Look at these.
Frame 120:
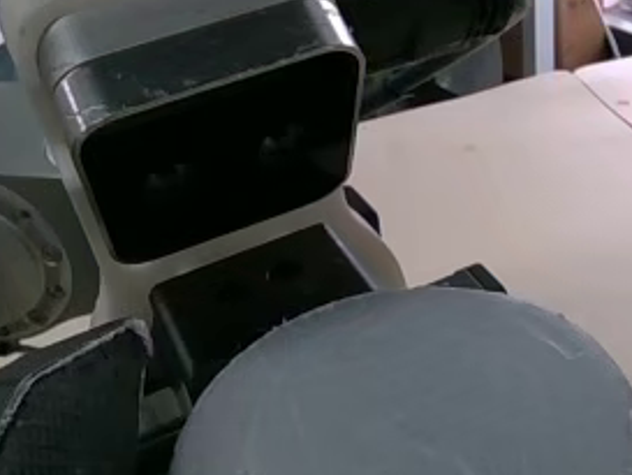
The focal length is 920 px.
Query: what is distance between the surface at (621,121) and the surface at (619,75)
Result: Looks like 7.5 centimeters.
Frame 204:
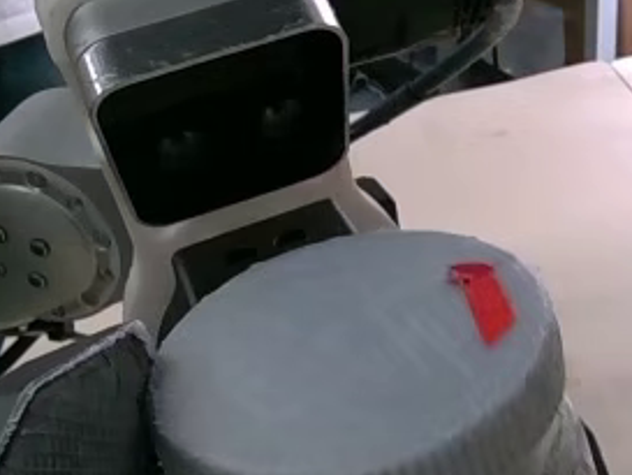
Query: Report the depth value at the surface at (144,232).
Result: It's about 16.6 centimeters away.
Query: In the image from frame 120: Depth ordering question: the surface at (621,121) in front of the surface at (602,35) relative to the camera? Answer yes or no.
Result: Yes
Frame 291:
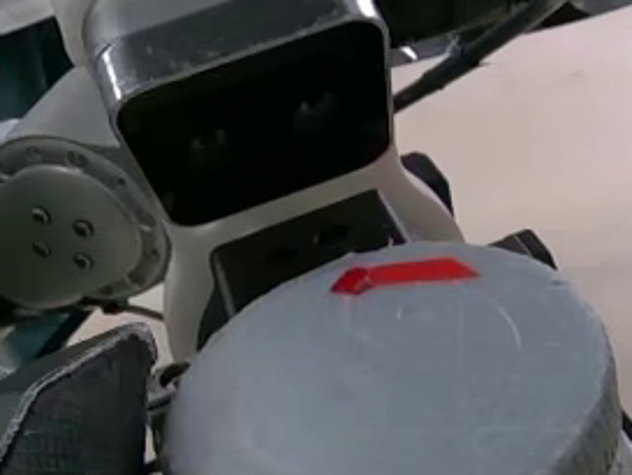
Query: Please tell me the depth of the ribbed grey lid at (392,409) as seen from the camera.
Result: That's 8.6 centimeters.
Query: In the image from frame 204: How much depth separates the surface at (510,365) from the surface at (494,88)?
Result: Roughly 51.5 centimeters farther from the camera.
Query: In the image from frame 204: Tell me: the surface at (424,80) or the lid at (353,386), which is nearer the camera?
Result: The lid at (353,386), by the look of it.
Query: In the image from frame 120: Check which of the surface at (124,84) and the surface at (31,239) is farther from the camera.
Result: The surface at (31,239) is the farther one.
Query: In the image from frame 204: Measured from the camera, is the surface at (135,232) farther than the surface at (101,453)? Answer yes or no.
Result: Yes
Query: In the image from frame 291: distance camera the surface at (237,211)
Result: Roughly 15.9 centimeters from the viewpoint.
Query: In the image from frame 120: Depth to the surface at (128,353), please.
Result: Looks like 9.5 centimeters.
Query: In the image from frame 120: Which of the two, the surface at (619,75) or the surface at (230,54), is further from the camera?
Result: The surface at (619,75) is further away.
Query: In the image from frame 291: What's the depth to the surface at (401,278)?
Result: Depth: 10.3 centimeters.
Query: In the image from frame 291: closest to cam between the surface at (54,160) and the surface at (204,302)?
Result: Should be the surface at (204,302).
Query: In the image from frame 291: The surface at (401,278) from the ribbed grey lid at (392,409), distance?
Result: About 2.1 centimeters.
